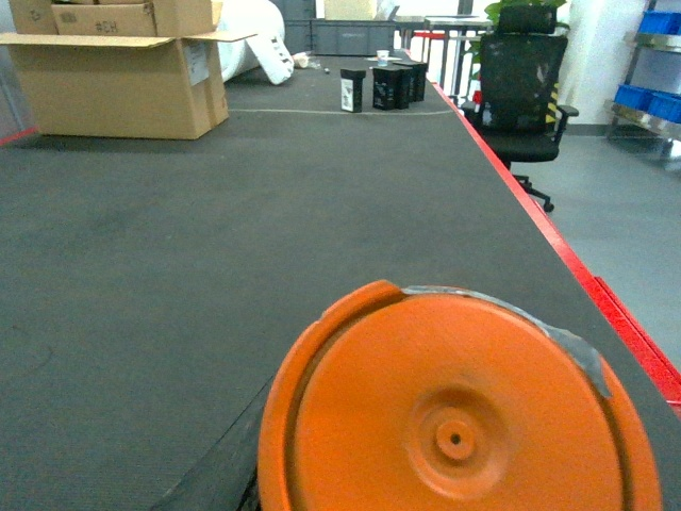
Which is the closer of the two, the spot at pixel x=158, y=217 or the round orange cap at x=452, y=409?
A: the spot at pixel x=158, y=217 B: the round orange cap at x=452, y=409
B: the round orange cap at x=452, y=409
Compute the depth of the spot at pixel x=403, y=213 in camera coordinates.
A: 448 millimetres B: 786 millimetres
B: 786 millimetres
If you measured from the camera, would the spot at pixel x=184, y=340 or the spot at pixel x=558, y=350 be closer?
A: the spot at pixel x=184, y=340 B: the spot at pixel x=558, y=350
B: the spot at pixel x=558, y=350
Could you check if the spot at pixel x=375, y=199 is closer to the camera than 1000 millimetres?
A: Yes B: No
A: Yes
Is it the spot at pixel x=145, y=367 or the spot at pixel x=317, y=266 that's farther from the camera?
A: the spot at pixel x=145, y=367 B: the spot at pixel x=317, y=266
B: the spot at pixel x=317, y=266
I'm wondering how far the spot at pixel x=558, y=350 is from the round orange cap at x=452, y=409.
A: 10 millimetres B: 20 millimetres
B: 20 millimetres
